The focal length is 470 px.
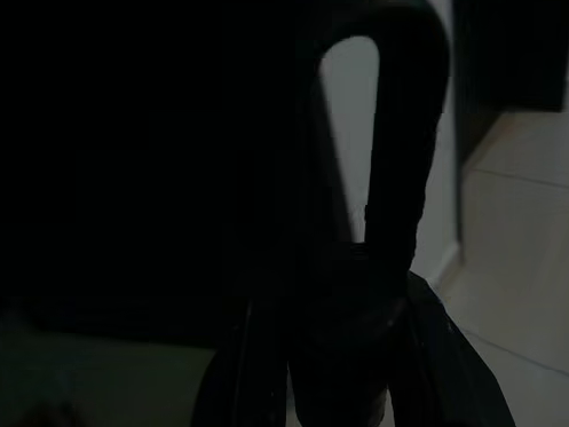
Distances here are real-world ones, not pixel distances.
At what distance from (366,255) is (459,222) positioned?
2.971 ft

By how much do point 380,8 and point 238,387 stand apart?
57 millimetres

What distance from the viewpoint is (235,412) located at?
6.8 cm

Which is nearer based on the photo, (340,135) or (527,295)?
(340,135)

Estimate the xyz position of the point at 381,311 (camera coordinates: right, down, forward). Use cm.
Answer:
(1.7, 1.7, 7.9)

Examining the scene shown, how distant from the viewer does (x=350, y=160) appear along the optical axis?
0.61 meters

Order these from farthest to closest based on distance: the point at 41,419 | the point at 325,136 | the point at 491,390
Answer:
the point at 41,419 > the point at 325,136 > the point at 491,390

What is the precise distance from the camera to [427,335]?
76 millimetres

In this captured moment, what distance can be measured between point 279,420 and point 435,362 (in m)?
0.03

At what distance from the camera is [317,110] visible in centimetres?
53.1

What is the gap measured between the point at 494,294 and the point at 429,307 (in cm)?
91.3

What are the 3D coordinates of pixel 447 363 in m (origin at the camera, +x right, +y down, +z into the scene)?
(0.025, 0.023, 0.072)

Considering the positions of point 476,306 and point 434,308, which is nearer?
point 434,308

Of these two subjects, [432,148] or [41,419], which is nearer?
[432,148]

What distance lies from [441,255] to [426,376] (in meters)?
0.87

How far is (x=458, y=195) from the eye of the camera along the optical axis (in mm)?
900

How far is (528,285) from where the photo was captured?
0.89 meters

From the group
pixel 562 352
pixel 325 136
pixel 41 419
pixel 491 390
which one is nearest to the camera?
pixel 491 390

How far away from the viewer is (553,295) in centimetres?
86.0

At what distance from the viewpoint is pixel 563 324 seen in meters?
0.82

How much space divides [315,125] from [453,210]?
476mm

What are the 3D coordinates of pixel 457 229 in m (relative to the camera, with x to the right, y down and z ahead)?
(0.348, 0.031, 0.923)

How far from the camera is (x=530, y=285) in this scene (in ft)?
2.91
